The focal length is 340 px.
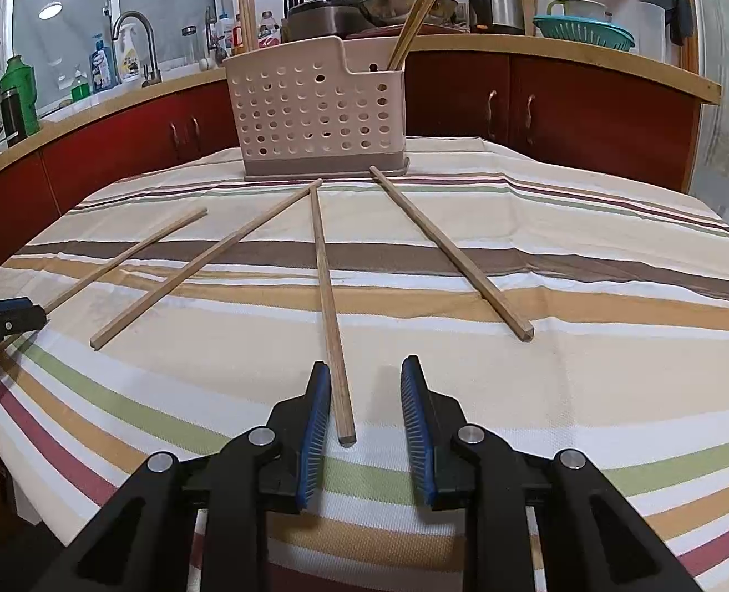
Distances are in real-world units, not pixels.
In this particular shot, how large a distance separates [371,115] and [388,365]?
0.25 m

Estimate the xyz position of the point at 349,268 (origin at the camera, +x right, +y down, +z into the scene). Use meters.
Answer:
(-0.009, -0.016, 0.199)

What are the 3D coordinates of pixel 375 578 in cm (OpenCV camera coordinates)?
(0.3, 8.2, 7.3)

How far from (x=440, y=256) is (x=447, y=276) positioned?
0.068 ft

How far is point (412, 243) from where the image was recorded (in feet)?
0.71

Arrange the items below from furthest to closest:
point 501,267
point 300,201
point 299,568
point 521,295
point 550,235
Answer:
1. point 300,201
2. point 550,235
3. point 501,267
4. point 521,295
5. point 299,568

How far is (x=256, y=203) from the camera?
0.30 m

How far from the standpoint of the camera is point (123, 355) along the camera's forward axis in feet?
0.50

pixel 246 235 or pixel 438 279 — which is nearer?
pixel 438 279

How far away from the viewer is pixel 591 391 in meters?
0.12

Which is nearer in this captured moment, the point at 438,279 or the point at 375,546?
the point at 375,546

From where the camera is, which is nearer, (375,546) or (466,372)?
(375,546)

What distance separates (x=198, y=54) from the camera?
1.11 meters

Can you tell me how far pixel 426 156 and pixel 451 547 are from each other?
387mm

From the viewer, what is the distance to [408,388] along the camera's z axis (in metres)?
0.11

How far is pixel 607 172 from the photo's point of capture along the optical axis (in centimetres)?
49.0

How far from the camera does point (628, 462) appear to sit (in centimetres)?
8.6

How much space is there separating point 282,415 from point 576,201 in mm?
304

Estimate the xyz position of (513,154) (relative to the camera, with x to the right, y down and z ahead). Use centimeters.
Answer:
(23.3, -22.0, 46.3)

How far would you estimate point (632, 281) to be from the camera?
0.16 meters

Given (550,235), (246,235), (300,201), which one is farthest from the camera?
(300,201)

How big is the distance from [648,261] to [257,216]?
0.31m

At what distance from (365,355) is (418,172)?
0.24 metres
